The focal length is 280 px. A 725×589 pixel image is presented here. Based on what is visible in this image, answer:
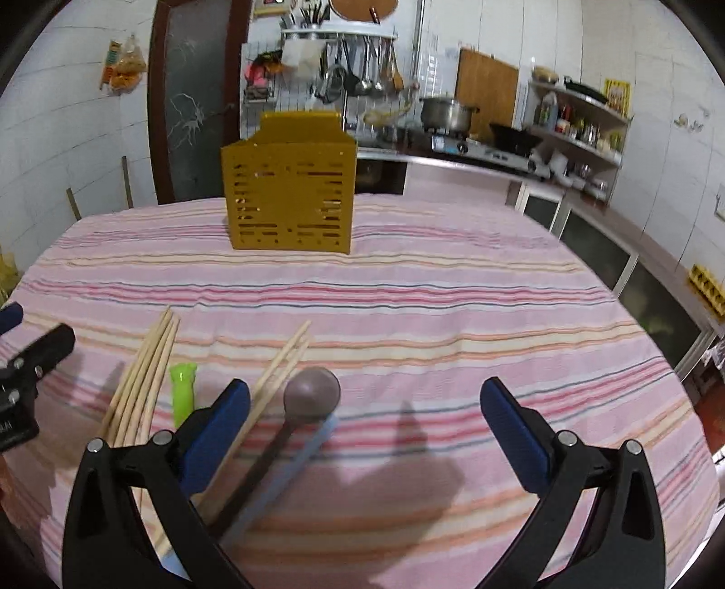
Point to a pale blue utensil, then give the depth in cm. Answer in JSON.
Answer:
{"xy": [299, 467], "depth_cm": 13.7}

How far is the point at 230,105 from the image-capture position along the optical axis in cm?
115.6

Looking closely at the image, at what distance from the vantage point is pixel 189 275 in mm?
269

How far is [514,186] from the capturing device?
1.135 meters

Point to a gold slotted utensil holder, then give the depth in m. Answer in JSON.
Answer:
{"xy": [290, 195], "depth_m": 0.288}

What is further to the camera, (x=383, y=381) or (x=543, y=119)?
(x=543, y=119)

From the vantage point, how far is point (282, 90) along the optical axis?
1.151 m

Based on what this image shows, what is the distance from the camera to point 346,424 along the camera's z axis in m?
0.164

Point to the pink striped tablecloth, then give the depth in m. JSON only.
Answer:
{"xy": [453, 308], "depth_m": 0.259}

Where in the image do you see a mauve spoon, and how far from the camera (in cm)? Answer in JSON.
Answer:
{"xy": [311, 393], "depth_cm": 17.0}

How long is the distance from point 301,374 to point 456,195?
3.924 ft

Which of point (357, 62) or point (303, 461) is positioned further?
point (357, 62)

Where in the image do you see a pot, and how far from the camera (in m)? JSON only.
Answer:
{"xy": [447, 113], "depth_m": 1.011}

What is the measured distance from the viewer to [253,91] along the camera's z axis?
1.015m

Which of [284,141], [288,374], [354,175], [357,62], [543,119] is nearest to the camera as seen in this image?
[288,374]

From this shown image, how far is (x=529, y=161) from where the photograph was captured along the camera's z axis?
1.092 m

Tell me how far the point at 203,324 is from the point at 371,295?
15.9cm

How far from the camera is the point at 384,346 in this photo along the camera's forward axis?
219 mm

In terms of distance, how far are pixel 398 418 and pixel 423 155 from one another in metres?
1.092

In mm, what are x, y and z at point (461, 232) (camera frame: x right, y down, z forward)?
(149, -100, 401)

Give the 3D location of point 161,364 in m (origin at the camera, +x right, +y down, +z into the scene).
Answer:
(-0.164, 0.054, 0.178)

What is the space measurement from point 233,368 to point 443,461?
0.525ft
